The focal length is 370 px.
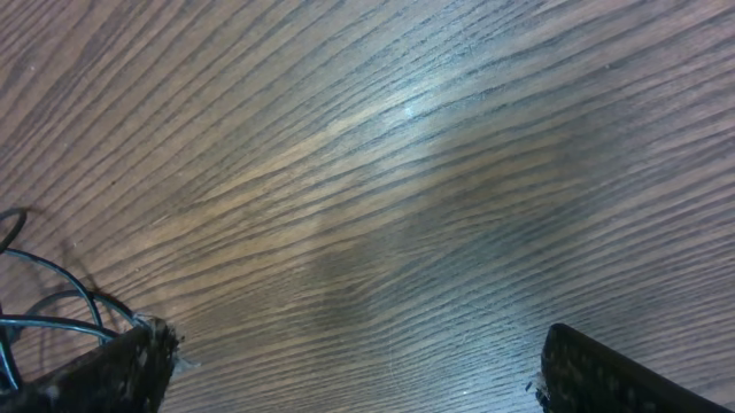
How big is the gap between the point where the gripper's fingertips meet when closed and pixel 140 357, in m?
0.050

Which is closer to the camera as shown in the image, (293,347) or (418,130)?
(418,130)

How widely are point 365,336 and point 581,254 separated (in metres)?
0.105

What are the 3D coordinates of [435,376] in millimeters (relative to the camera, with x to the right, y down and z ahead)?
(35, 84, 180)

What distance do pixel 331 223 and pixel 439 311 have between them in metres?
0.065

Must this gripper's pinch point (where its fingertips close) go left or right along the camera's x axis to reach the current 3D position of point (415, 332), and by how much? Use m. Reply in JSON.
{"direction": "right", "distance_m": 0.024}

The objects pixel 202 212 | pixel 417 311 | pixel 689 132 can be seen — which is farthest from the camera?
pixel 202 212

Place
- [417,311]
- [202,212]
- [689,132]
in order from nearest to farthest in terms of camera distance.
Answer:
[689,132], [417,311], [202,212]

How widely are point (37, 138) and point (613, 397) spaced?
292 mm

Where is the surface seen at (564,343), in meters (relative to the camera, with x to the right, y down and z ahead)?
(0.047, 0.032, 0.086)

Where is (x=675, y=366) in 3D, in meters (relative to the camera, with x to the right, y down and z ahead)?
(0.128, 0.066, 0.151)

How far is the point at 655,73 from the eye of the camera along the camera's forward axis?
0.135 m

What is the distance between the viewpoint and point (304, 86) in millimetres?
170

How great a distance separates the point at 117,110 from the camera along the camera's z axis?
0.199 m

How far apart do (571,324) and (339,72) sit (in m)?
0.149

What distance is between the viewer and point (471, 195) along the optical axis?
6.30 inches

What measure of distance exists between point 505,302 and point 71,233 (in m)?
0.249

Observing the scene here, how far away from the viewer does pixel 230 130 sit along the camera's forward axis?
0.184m

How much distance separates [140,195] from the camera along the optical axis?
0.674ft

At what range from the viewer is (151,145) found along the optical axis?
0.648 ft

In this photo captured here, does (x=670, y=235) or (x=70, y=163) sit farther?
(x=70, y=163)

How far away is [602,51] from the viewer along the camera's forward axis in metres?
0.138

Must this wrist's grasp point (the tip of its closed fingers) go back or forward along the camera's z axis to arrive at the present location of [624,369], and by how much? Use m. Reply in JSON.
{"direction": "back", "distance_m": 0.026}

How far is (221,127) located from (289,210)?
5.4 cm

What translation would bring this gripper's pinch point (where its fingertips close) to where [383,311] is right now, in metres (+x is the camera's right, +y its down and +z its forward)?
(0.009, 0.017, 0.086)

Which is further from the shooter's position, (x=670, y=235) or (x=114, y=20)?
(x=114, y=20)

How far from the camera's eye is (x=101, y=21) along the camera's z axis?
0.628 feet
